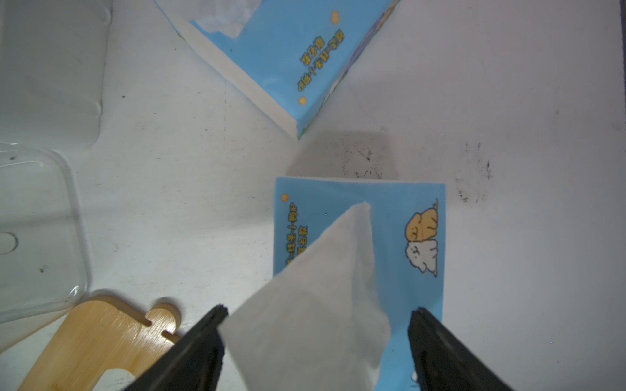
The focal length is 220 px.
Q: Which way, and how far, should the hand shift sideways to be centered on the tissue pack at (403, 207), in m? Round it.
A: 0.05 metres to the right.
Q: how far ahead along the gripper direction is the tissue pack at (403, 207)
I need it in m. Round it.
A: 0.04 metres.
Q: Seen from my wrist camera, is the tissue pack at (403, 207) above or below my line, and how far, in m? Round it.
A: 0.03 metres up.
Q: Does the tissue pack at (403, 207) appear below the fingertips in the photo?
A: No.
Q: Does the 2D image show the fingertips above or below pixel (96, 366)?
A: Above.
